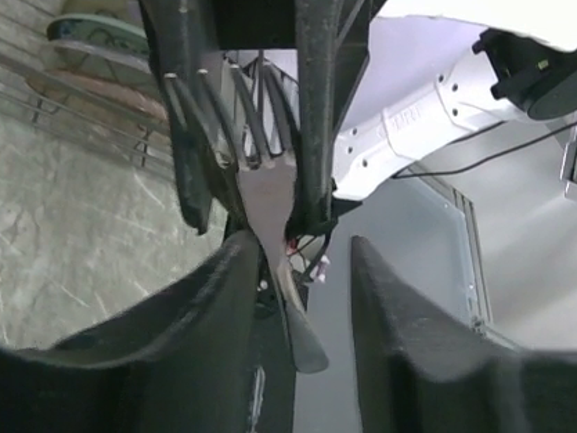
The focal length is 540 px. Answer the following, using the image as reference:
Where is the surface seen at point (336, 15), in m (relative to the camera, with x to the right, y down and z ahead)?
(0.011, -0.046, 0.121)

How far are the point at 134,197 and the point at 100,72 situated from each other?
5.56 inches

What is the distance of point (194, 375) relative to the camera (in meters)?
0.087

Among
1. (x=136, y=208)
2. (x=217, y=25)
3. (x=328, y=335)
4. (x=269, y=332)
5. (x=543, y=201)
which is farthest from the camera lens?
(x=543, y=201)

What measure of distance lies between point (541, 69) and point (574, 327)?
1.055m

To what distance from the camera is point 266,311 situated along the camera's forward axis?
0.615 metres

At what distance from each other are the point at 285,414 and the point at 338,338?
0.450ft

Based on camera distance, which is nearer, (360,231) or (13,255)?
(13,255)

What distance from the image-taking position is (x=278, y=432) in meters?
0.566

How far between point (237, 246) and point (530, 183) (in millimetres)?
1082

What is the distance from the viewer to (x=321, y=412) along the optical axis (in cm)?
61.7

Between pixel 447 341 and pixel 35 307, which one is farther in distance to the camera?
pixel 35 307

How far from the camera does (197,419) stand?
9.0 cm

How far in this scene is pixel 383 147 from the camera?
507mm

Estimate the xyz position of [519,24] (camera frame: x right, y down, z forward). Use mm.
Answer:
(154, -128, 343)

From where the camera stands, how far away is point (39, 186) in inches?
19.83

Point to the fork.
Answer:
(270, 192)

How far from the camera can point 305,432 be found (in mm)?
590
